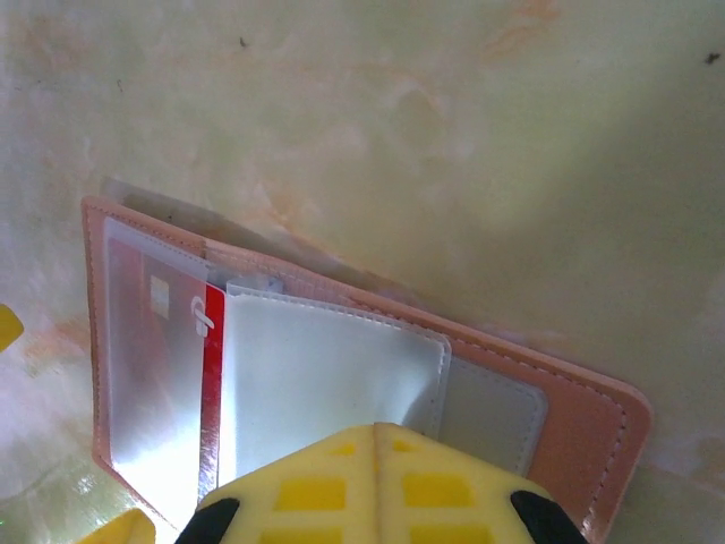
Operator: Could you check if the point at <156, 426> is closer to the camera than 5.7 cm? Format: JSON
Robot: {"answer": false}
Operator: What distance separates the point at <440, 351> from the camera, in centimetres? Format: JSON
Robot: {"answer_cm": 8.5}
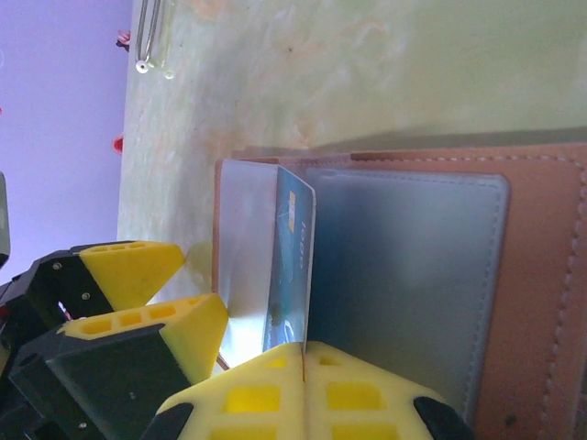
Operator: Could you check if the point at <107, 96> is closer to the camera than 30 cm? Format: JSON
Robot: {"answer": false}
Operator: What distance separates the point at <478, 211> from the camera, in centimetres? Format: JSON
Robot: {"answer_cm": 7.4}
